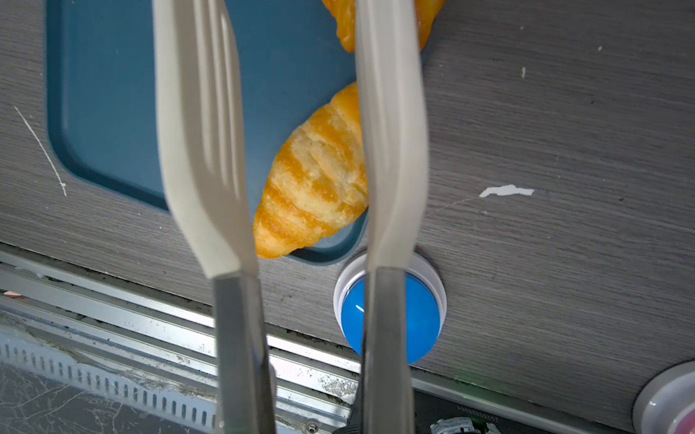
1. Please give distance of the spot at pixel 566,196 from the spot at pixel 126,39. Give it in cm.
33.0cm.
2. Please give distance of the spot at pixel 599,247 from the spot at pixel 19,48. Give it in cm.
46.5cm.
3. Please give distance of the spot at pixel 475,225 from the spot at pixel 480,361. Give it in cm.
10.9cm.
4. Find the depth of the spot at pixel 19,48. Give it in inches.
9.4in.
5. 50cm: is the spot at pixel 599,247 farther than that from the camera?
No.
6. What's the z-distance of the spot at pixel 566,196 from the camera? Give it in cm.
23.0cm.
